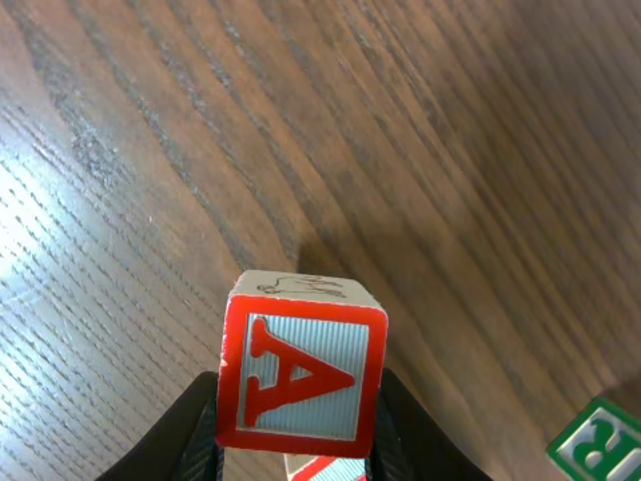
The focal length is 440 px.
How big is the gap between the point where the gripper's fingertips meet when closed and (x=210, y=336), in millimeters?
51

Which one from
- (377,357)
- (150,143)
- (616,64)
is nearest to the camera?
(377,357)

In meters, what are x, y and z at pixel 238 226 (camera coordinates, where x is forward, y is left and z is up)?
(0.134, 0.026, 0.004)

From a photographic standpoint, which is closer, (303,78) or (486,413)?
(303,78)

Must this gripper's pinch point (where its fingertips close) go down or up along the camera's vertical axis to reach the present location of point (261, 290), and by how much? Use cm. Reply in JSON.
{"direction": "up", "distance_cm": 2.4}

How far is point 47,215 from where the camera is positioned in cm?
12.3

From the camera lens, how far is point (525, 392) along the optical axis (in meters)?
0.161

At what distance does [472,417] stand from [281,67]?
13.6cm

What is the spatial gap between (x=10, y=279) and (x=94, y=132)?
0.168 feet

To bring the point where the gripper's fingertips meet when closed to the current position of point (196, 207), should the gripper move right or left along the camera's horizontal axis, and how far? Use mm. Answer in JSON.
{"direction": "left", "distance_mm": 30}

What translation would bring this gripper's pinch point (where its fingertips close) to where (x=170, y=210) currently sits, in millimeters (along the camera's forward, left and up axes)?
(34, 38, 43)

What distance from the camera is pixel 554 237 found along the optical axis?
0.154m

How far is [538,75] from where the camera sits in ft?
0.472

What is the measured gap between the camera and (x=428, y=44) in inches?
5.35

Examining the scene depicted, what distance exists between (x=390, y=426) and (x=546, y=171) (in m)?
0.114

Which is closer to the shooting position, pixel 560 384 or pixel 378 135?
pixel 378 135

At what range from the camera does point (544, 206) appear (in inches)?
5.95

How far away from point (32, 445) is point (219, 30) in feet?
0.467

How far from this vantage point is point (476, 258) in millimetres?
150

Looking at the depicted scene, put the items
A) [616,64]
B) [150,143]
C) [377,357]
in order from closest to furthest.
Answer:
[377,357], [150,143], [616,64]

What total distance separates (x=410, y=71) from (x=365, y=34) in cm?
1.8

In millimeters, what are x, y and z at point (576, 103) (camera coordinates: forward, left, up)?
(148, -84, 45)

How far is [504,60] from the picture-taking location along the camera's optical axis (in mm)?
141

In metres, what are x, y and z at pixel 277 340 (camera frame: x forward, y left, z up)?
(0.078, 0.008, -0.018)

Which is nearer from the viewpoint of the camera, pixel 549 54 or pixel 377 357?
pixel 377 357

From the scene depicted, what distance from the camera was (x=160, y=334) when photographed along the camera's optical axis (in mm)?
134

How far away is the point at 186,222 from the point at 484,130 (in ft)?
0.325
